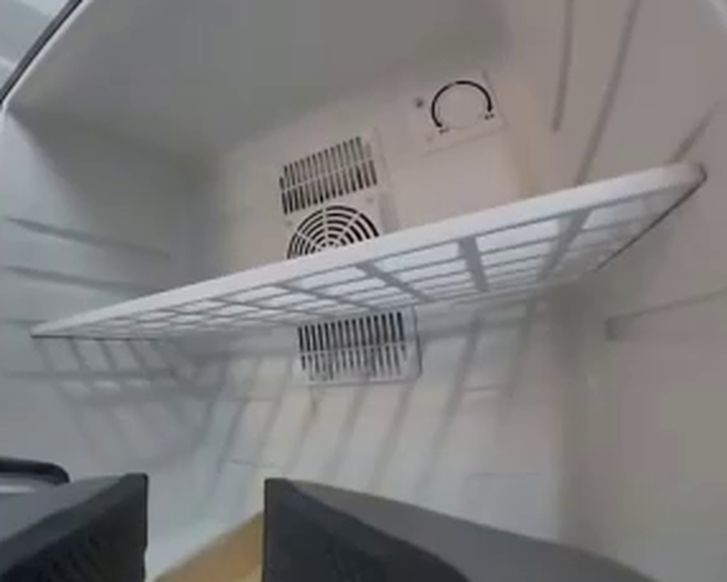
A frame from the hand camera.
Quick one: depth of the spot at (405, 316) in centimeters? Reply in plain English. About 30.1 centimeters from the camera.
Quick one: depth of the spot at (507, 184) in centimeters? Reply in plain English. About 28.5 centimeters from the camera.
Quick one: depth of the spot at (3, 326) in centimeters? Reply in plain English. About 18.9 centimeters from the camera.
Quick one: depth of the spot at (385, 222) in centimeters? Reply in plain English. About 31.1 centimeters from the camera.
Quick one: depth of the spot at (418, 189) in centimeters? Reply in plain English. About 30.5 centimeters from the camera.
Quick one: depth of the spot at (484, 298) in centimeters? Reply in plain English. About 28.3 centimeters from the camera.
